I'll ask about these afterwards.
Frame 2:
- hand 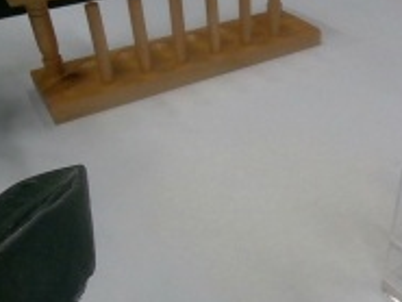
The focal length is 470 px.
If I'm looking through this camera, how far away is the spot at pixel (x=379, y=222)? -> about 241 mm
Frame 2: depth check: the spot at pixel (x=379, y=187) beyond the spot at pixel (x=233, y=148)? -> no
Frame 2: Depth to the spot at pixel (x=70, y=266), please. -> about 81 mm
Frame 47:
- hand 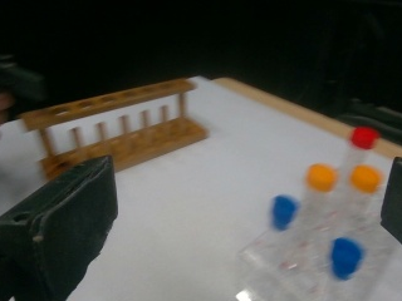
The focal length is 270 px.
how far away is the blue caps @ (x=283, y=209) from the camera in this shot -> about 166 mm
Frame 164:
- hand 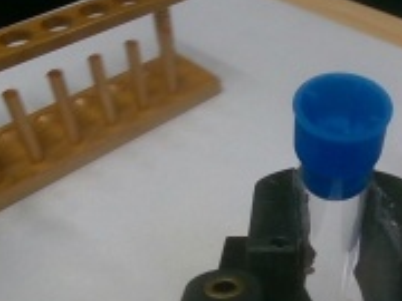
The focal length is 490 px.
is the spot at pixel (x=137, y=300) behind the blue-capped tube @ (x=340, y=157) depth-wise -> yes
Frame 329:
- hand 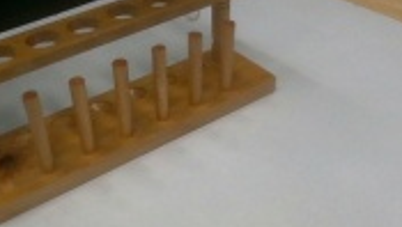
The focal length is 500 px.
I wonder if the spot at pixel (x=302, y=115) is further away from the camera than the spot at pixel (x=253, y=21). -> no
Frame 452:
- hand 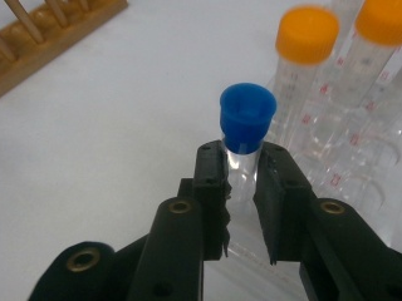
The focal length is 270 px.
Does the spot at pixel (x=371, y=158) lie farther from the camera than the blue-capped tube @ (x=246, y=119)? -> yes
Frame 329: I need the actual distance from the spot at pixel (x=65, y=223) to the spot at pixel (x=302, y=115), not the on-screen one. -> about 196 mm
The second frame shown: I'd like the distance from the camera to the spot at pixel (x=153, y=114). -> about 535 mm
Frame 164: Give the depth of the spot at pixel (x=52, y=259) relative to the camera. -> about 316 mm
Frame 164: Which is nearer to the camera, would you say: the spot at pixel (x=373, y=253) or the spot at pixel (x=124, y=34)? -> the spot at pixel (x=373, y=253)
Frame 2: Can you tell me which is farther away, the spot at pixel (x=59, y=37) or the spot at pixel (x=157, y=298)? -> the spot at pixel (x=59, y=37)
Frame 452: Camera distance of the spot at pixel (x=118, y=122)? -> about 235 mm
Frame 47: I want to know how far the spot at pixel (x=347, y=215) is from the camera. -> about 225 mm
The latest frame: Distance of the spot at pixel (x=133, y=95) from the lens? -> about 248 mm
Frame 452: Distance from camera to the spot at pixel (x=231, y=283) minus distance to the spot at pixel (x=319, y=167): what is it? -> about -25 mm
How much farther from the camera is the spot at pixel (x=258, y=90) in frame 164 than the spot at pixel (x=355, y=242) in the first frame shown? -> 210 mm
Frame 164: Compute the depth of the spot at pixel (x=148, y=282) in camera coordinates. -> about 296 mm
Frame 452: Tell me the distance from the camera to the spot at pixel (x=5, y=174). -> about 219 mm
